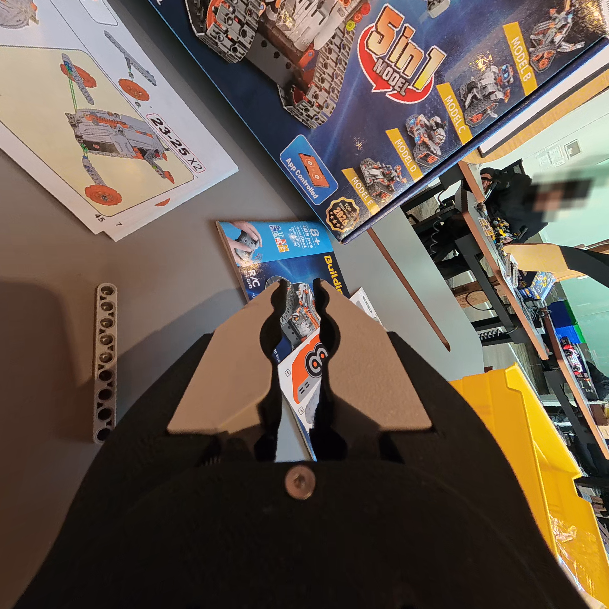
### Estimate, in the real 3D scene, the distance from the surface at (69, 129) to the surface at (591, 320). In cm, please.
about 578.6 cm

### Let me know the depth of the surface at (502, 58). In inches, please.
about 7.1 in

